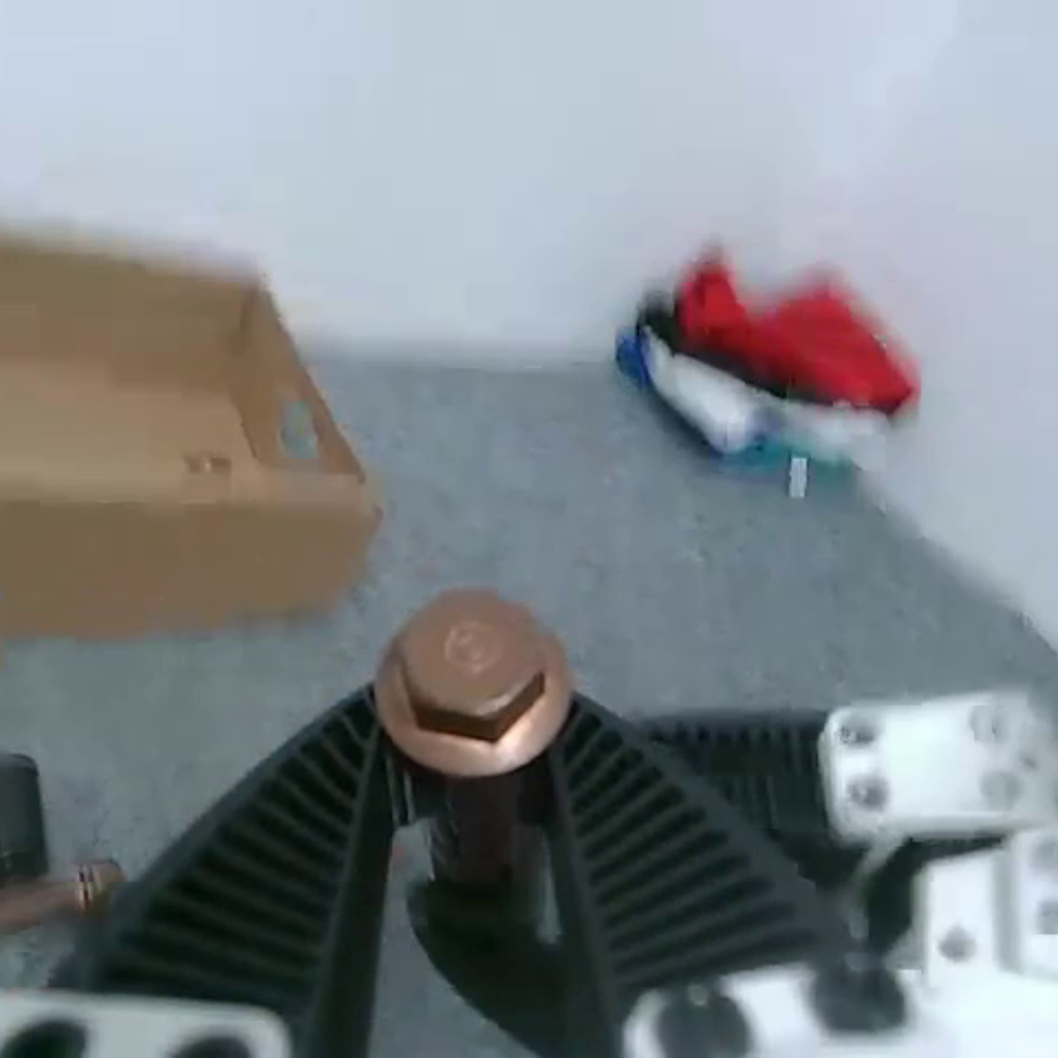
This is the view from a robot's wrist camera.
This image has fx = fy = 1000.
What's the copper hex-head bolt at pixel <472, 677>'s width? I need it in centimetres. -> 2.1 centimetres
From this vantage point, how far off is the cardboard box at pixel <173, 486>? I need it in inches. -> 12.4 inches
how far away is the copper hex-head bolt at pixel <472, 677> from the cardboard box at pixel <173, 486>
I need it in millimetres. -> 227 millimetres
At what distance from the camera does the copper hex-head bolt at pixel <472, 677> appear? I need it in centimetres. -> 11.3 centimetres
